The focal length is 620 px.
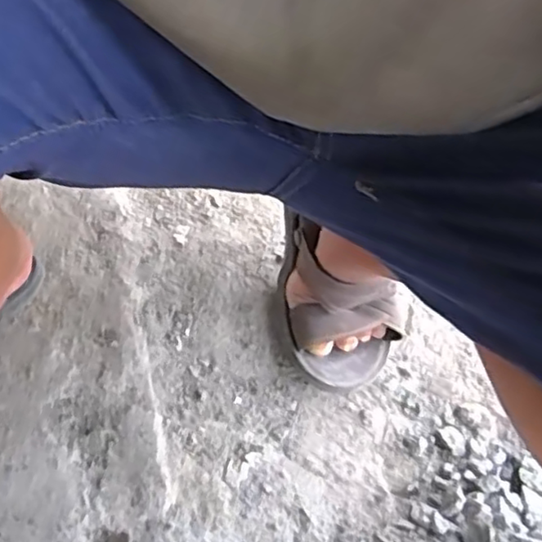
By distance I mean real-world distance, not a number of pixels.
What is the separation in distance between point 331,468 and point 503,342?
0.293 meters

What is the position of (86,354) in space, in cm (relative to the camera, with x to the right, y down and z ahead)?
(-16.8, 7.5, 54.3)

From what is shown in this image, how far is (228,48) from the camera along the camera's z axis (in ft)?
0.716

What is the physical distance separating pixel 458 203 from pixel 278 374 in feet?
1.058

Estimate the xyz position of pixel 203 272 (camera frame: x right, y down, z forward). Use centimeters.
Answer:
(-7.3, 0.1, 64.0)

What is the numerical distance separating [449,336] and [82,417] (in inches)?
14.54

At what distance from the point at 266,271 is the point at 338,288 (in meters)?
0.101

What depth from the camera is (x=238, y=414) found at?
0.577 metres

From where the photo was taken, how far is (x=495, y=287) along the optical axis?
32.0 centimetres

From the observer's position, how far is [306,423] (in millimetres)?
592

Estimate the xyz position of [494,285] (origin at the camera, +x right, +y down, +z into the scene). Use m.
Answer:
(0.099, 0.006, 0.320)

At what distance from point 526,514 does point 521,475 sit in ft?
0.124

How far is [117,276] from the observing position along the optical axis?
1.950 ft

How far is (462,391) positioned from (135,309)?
0.316m

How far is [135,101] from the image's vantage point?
0.258 meters

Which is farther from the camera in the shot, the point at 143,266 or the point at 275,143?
the point at 143,266

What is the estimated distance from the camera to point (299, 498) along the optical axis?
54.8 centimetres

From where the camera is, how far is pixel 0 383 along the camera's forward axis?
505mm

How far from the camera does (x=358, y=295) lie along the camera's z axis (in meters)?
0.594
